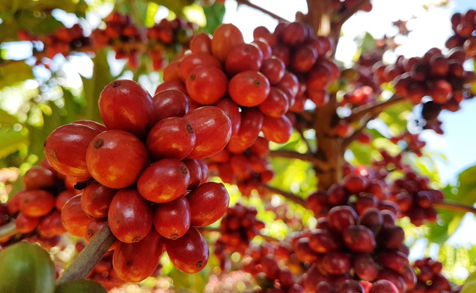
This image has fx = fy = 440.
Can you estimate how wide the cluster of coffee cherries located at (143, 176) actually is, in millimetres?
43
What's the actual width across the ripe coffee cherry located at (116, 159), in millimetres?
14
